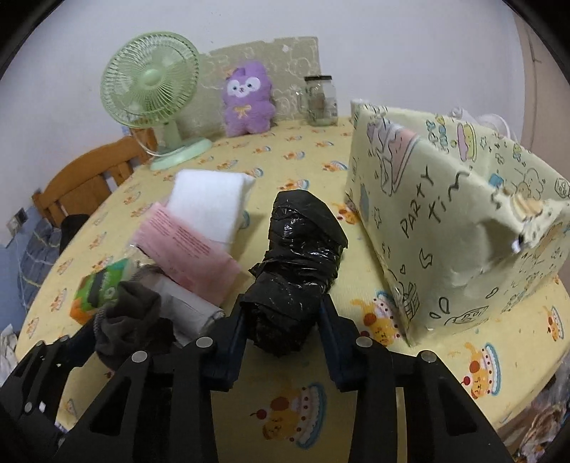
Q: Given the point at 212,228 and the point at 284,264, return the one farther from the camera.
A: The point at 212,228 is more distant.
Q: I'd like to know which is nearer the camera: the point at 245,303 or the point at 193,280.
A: The point at 245,303 is in front.
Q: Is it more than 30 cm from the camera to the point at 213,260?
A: Nope.
